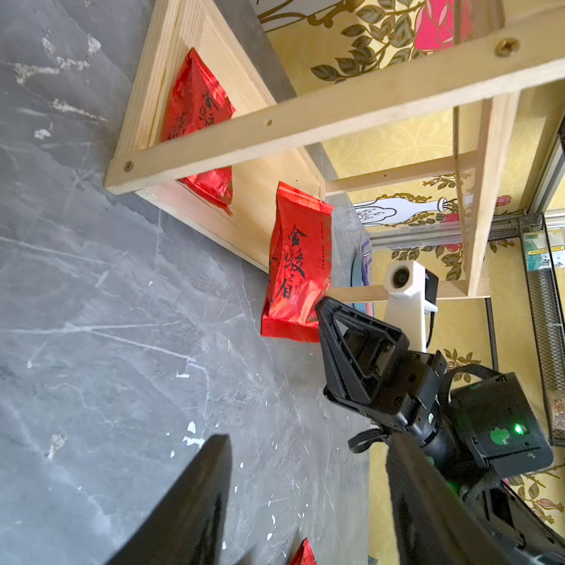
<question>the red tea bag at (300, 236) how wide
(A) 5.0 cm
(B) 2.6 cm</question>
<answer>A</answer>
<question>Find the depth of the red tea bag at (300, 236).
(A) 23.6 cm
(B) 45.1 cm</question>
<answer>A</answer>
